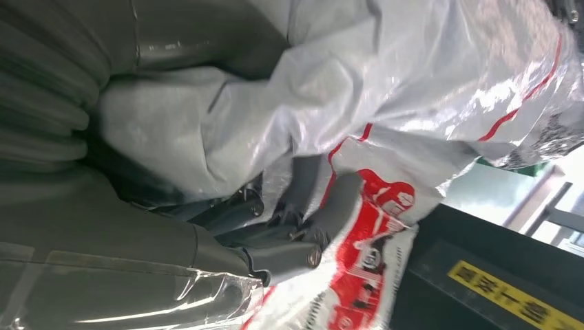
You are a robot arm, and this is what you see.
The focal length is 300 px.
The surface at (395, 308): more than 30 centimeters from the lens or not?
Nope.
